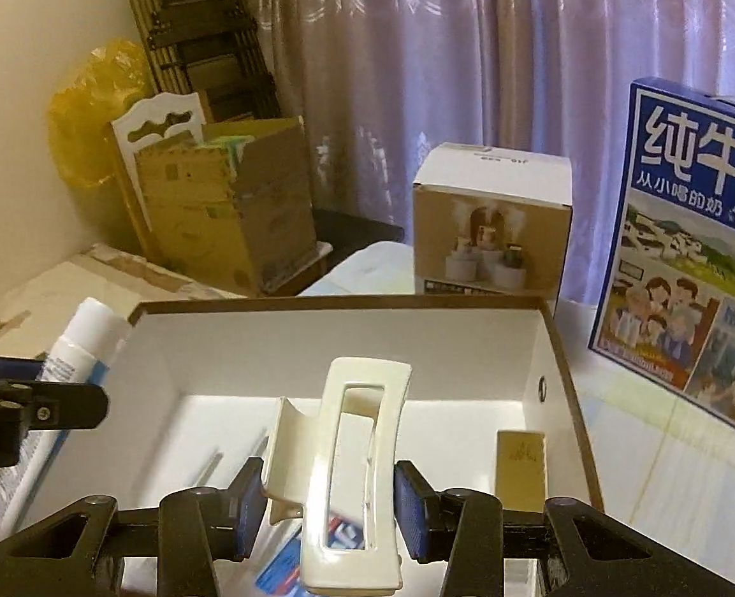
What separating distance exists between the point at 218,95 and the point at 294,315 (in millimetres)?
1535

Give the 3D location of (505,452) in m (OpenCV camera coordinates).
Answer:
(0.095, 0.102, 0.304)

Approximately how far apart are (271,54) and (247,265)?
1046 millimetres

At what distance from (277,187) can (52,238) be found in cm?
88.3

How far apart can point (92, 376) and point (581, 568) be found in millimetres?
190

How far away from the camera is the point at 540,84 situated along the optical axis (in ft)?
3.765

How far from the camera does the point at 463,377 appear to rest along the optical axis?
1.321ft

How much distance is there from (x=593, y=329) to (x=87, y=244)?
1.620 m

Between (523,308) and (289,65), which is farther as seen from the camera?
(289,65)

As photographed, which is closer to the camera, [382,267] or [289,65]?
[382,267]

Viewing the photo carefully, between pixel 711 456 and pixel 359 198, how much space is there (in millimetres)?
1590

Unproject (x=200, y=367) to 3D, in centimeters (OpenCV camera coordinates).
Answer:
(-15.6, 6.3, 42.4)

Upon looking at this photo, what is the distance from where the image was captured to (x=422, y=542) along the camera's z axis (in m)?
0.093

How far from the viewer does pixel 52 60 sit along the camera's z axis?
3.795 feet

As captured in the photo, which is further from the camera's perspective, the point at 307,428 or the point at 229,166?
the point at 229,166

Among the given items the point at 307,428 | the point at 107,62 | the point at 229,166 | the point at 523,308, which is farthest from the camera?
the point at 107,62

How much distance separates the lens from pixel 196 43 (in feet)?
4.923

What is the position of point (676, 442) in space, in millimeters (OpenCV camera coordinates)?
(289, 121, 359)

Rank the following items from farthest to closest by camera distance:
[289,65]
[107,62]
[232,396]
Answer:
[289,65] → [107,62] → [232,396]

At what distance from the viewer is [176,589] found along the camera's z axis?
56 millimetres

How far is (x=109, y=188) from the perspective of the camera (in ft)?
4.608

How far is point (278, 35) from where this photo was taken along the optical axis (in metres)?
1.607

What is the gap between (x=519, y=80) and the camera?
3.707 feet
